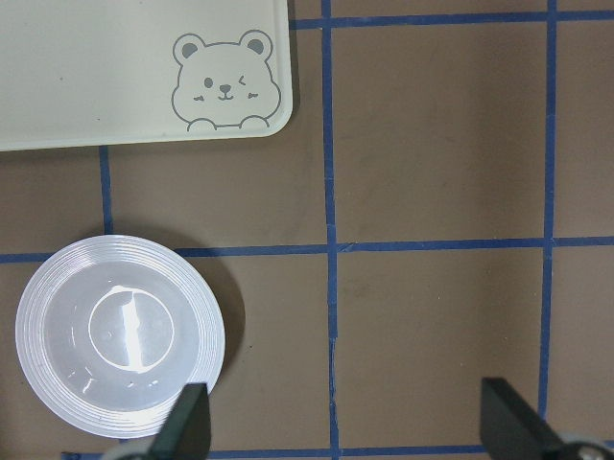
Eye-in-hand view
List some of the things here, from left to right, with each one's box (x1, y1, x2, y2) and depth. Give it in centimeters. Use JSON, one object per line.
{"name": "white bear tray", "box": [0, 0, 293, 150], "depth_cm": 47.4}
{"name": "clear plastic plate", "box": [15, 236, 224, 438], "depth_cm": 50.0}

